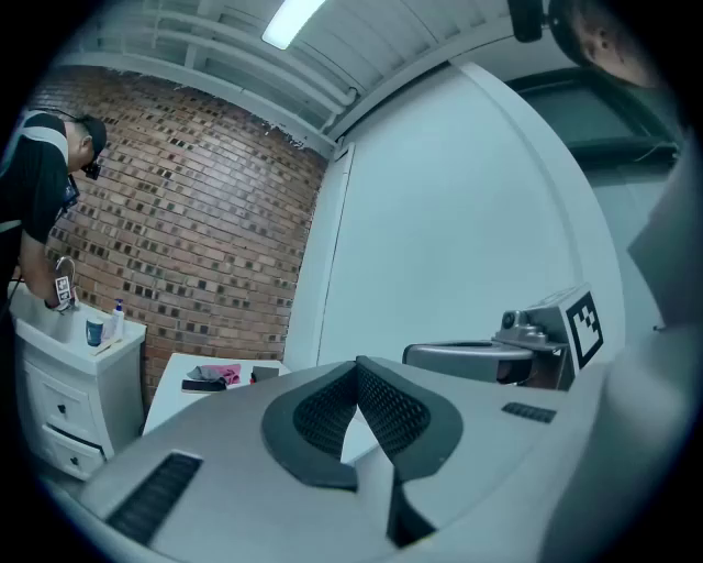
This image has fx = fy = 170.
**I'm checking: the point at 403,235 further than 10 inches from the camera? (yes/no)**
yes

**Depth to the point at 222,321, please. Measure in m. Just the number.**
0.784

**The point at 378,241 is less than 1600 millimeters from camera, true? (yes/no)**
yes

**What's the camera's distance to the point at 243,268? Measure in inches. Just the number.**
35.1

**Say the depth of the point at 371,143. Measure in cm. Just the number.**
95.5

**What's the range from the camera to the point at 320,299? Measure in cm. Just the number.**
81.5

